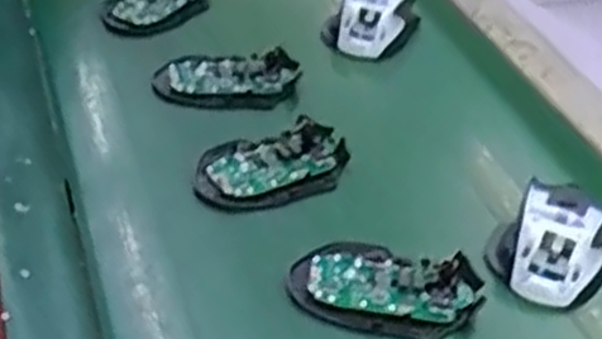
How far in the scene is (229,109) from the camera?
2.334 feet

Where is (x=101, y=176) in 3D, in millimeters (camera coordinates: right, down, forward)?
(-142, 5, 644)

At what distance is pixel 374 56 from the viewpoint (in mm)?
805

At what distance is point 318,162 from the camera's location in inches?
25.90

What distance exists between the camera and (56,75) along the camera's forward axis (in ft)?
2.486

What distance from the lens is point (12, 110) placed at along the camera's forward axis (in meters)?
0.678

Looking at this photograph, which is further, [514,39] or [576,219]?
[514,39]

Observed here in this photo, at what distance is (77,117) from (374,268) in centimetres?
28.1

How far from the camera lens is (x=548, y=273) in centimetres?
57.7

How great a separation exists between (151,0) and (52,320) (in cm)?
38.8

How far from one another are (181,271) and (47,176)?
12.5 cm

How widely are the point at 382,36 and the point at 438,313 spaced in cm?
33.5

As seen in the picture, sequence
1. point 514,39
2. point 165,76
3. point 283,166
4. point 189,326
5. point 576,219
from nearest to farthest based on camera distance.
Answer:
point 189,326 → point 576,219 → point 283,166 → point 165,76 → point 514,39

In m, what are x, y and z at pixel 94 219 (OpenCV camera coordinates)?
(-0.137, 0.033, 0.596)

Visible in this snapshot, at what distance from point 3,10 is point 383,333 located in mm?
495

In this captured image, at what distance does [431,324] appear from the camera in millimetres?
543

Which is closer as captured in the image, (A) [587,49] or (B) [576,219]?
(B) [576,219]

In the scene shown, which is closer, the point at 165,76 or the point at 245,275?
the point at 245,275

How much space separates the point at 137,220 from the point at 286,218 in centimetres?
10.0

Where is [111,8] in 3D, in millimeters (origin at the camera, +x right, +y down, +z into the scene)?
(-171, -146, 822)

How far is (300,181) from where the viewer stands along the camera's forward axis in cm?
64.5

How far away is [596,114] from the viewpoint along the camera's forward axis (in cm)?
75.6

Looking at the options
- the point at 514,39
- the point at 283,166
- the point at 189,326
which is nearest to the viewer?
the point at 189,326
